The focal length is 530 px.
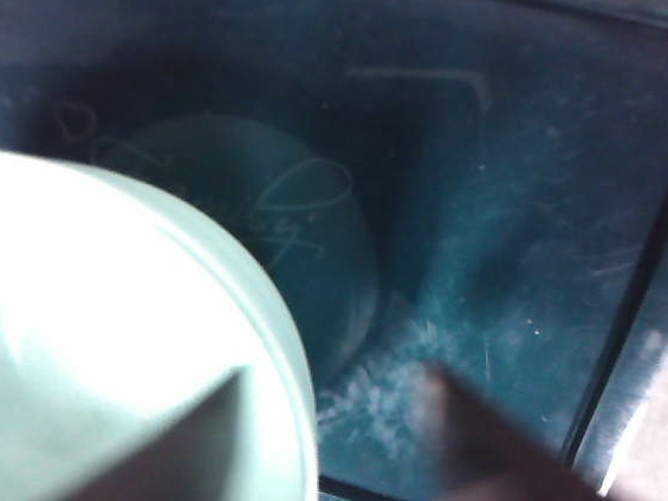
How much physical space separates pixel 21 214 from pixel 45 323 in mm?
31

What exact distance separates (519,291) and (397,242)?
3.4 centimetres

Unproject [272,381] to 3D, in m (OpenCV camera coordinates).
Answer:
(-0.013, 0.028, 0.115)

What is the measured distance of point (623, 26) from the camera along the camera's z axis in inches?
4.67

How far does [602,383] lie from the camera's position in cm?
14.1

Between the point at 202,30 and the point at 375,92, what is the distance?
0.046 metres

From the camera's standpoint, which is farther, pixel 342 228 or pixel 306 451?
pixel 342 228

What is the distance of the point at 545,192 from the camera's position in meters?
0.132

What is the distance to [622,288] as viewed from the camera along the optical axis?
135mm

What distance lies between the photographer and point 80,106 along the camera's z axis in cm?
14.4

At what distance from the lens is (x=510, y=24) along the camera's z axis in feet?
0.404

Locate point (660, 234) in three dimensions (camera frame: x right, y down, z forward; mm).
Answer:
(79, -4, 130)

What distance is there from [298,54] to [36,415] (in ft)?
0.369

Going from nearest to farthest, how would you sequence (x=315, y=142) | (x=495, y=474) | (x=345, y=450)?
(x=495, y=474) < (x=315, y=142) < (x=345, y=450)

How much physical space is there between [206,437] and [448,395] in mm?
46

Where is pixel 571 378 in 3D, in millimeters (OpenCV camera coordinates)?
(63, 34, 143)

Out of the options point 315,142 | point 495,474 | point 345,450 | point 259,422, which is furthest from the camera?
point 345,450

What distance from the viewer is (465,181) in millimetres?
134

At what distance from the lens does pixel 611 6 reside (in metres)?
0.117

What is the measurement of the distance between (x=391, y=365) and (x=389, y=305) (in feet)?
0.059

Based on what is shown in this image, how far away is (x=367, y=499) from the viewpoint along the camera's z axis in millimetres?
162

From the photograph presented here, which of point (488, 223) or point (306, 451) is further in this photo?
point (488, 223)
